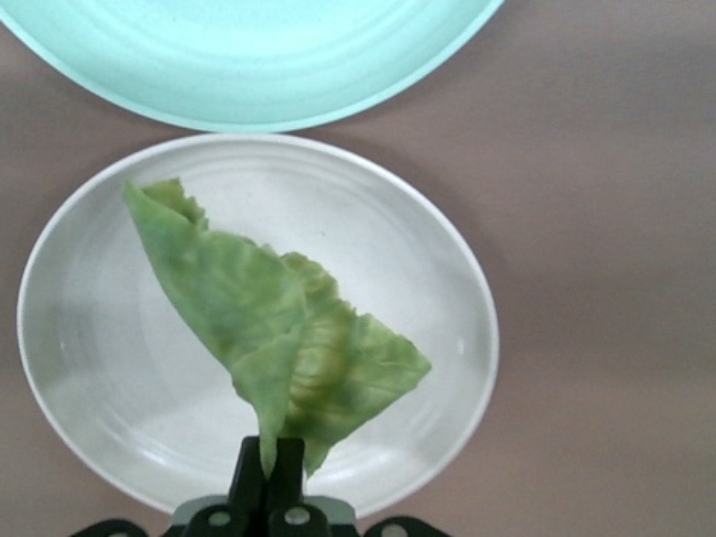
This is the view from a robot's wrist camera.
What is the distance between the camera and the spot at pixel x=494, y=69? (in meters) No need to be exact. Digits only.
0.22
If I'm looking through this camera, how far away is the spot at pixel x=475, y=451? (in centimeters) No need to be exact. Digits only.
30
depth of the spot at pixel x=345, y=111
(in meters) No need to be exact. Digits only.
0.20
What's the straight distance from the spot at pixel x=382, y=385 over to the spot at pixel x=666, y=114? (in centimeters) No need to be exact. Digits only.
16
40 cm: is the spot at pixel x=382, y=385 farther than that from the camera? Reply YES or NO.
NO
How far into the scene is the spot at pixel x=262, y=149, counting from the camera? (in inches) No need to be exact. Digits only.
8
